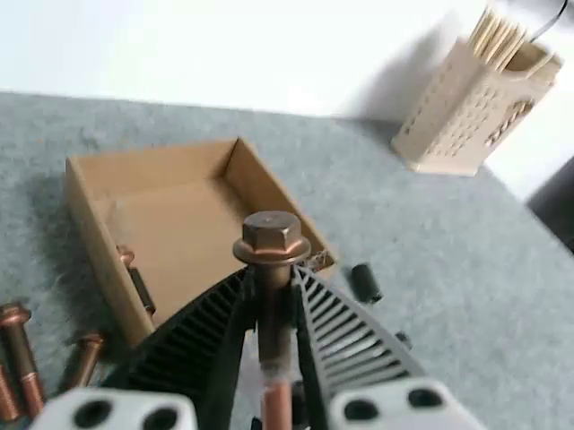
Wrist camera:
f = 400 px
What's the distance from my viewpoint to the bolt at (271,236)?
Approx. 0.116 m.

Depth estimate for the spot at pixel (395,42), please.
Approx. 0.548 m.

Which object, the spot at pixel (532,390) or the spot at pixel (151,121), has more distance to the camera?
The spot at pixel (151,121).

Which would the camera see as farther away: the spot at pixel (322,80) or the spot at pixel (345,339)?
The spot at pixel (322,80).

